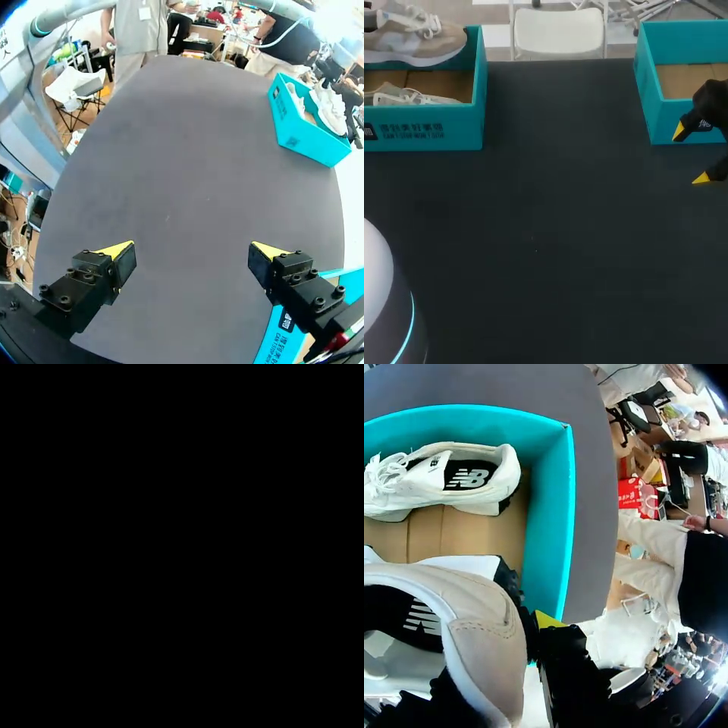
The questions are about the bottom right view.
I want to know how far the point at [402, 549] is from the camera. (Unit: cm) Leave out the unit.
19.0
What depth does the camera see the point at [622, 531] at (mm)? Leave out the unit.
868
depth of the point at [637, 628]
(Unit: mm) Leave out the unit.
1811
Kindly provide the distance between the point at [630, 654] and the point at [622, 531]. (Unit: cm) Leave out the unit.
228.5
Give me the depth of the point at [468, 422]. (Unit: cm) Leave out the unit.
13.0
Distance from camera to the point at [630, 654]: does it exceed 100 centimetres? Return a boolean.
True
